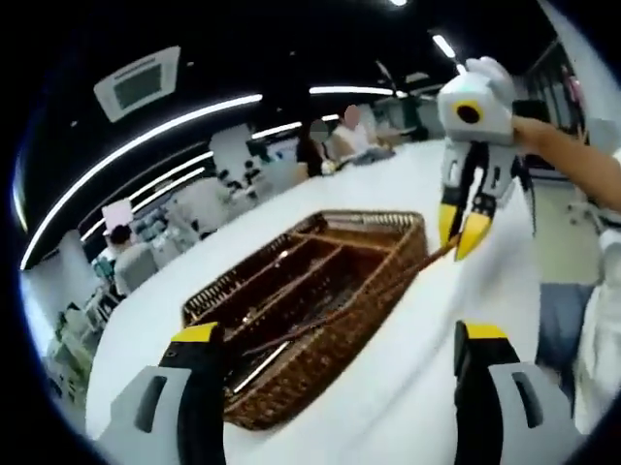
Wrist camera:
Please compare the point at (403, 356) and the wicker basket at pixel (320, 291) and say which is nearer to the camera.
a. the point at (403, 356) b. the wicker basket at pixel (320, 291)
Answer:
a
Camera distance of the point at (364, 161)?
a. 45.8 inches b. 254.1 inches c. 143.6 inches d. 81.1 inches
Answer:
a
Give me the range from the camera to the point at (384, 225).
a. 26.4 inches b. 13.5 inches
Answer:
b
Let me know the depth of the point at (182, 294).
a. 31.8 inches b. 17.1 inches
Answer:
b
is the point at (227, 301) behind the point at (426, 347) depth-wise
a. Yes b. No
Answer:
a
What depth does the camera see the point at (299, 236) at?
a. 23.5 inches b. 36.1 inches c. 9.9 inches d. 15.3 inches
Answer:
d
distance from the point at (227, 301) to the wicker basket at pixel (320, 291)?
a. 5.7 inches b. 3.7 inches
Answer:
a
